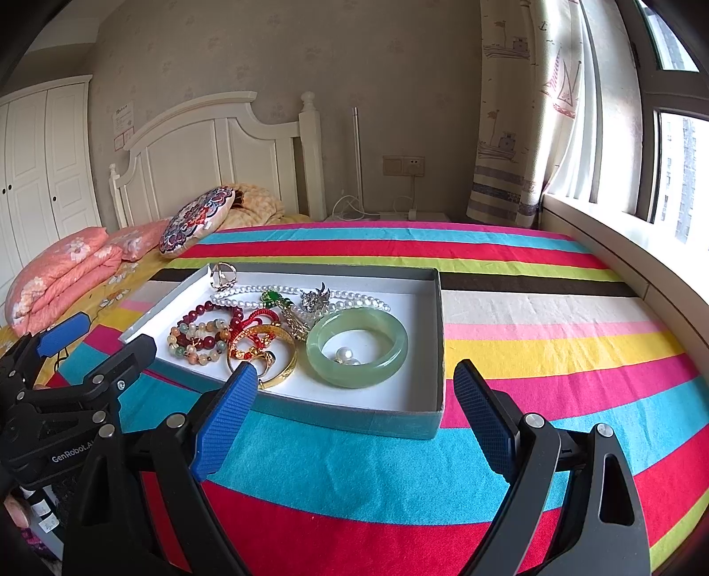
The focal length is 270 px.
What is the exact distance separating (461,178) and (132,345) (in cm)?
115.7

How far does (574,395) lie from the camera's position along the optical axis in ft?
0.48

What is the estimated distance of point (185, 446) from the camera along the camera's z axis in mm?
60

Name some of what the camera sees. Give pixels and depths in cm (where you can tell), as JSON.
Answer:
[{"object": "shallow teal box", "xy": [355, 421], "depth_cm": 14.4}, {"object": "pearl necklace", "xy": [355, 304]}, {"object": "window ledge", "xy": [621, 262]}, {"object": "gold bangle", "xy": [266, 350]}, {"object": "green jade bangle", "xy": [357, 348]}]

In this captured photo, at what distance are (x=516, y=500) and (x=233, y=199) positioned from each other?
3.605 ft

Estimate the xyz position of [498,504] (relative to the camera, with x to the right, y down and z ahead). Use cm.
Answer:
(7.6, 11.3, 10.0)

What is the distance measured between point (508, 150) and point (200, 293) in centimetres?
84.5

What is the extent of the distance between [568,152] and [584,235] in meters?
0.25

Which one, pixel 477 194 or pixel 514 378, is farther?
pixel 477 194

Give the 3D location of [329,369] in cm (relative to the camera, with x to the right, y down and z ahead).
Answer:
(-1.8, 5.0, 17.8)

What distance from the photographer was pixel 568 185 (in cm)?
51.0

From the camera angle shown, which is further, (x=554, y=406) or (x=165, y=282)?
(x=165, y=282)

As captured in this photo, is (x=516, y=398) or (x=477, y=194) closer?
(x=516, y=398)

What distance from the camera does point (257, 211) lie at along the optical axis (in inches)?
39.65

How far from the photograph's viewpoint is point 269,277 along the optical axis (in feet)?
1.00

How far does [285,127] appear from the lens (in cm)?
95.9

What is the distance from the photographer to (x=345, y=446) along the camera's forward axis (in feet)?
0.48

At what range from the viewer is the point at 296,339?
0.22 meters
